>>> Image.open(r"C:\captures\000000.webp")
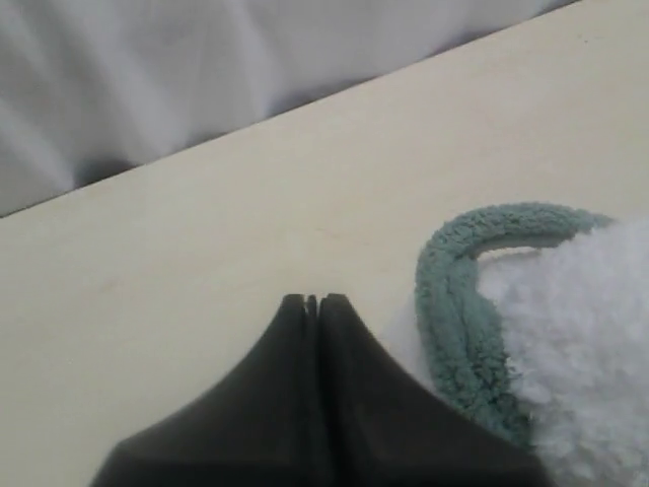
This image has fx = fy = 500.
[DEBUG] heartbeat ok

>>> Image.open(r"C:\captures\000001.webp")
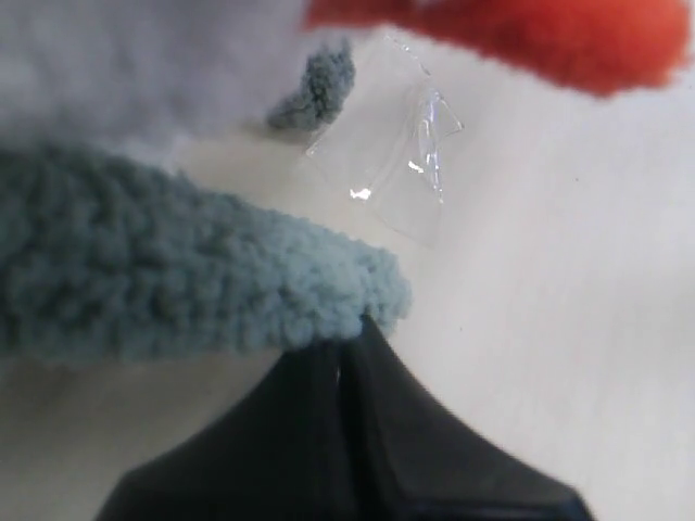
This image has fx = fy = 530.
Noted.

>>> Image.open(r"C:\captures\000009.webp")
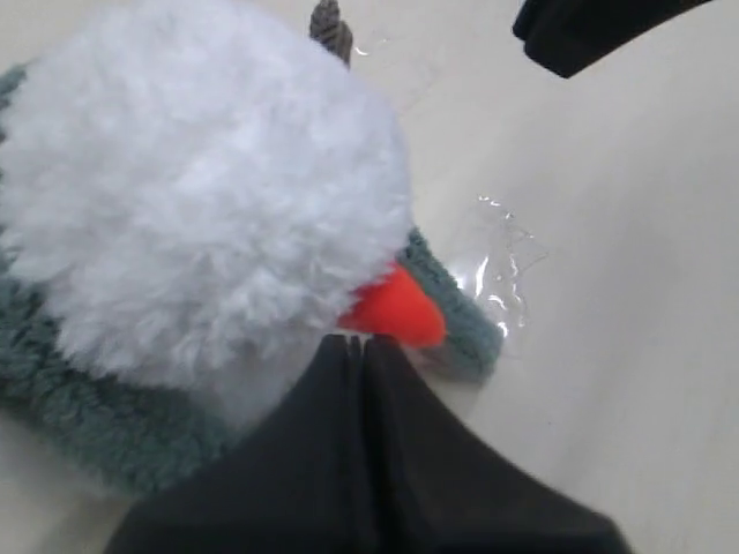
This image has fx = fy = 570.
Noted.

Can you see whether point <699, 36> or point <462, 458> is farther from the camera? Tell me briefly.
Point <699, 36> is farther.
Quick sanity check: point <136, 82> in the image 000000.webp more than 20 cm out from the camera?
yes
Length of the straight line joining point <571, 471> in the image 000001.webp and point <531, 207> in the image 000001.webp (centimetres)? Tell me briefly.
It comes to 11.6 cm.
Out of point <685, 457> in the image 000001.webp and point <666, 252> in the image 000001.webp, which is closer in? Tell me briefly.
That would be point <685, 457> in the image 000001.webp.
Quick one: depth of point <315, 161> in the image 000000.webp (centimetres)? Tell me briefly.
It's about 48.0 cm away.
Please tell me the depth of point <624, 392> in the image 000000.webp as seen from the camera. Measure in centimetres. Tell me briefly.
Roughly 17.0 cm from the viewpoint.
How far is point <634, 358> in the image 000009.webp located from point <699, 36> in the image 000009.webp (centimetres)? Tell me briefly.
Looks like 33.8 cm.
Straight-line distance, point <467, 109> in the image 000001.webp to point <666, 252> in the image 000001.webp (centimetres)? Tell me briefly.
Best guess: 14.0 cm.
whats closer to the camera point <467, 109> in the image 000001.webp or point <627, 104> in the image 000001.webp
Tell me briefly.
Point <467, 109> in the image 000001.webp is closer to the camera.
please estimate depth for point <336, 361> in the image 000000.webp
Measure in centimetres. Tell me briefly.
Estimated at 8.5 cm.
